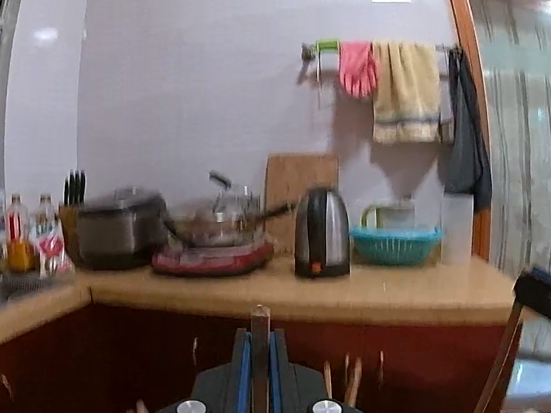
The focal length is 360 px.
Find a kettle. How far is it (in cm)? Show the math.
Pixel: (323, 242)
Opposite edges: (322, 187), (322, 277)
Span in pixels = 277 − 187 = 90 px
Actual span ≈ 22.0 cm
Depth = focal length × actual span / span in pixels = 360 × 22.0 / 90 = 88.0 cm
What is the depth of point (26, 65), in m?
1.125
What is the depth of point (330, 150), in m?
1.213
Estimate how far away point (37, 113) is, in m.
1.243
